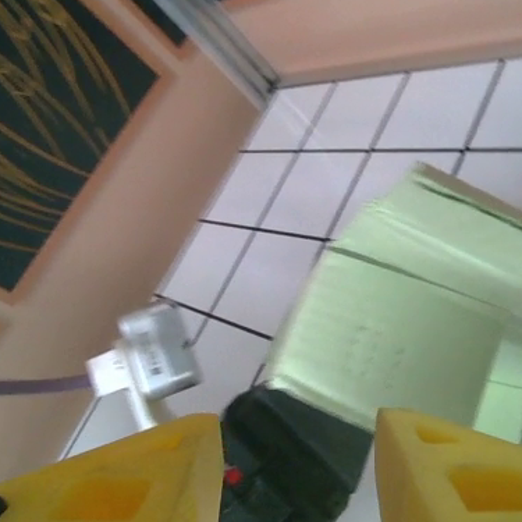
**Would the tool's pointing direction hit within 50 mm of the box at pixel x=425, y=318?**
Yes

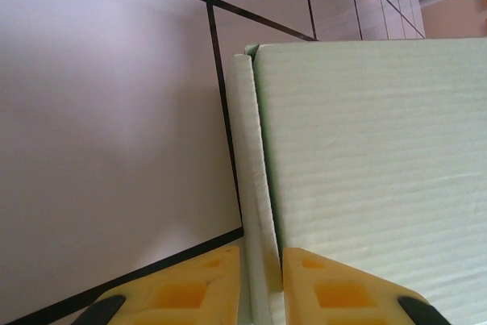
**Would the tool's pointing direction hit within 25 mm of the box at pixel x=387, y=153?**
No

